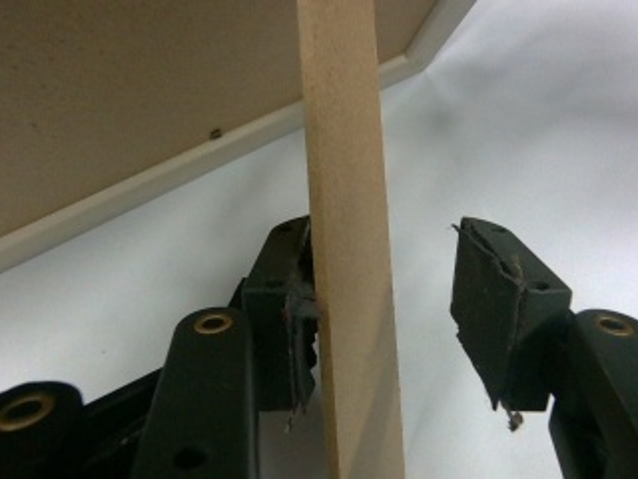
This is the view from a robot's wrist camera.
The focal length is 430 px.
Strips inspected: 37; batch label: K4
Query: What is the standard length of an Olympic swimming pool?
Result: 50 metres
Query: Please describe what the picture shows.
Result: A flat, light-brown strip stands between the two dark, worn fingers of a gripper, with a pale-edged brown panel behind it and a white surface beneath.
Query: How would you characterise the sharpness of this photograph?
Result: The image is somewhat soft and slightly grainy.
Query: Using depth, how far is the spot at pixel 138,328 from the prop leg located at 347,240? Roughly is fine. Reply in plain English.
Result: Straight-line distance, the spot at pixel 138,328 to the prop leg located at 347,240: 12 cm.
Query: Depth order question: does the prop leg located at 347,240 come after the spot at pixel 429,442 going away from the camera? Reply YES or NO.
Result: NO
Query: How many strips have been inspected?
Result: 37 strips
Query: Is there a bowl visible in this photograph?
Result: No, there is not.
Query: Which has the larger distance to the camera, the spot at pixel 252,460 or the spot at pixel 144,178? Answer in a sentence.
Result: Between the spot at pixel 252,460 and the spot at pixel 144,178, the one lying at greater depth is the spot at pixel 144,178.
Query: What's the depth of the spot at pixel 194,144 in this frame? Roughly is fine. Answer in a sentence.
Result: From where the picture was taken, the spot at pixel 194,144 is about 19 cm away.
